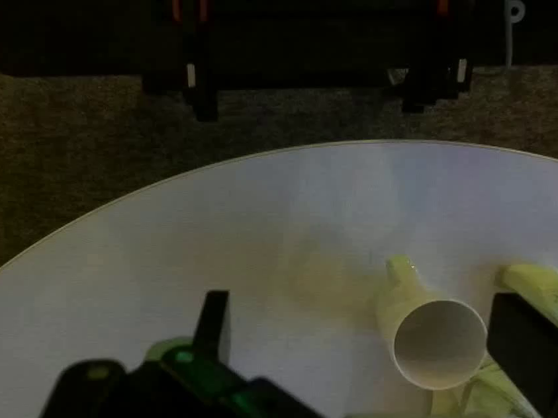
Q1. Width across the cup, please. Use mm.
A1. 80

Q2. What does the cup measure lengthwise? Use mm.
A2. 114

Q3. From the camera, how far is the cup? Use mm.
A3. 491

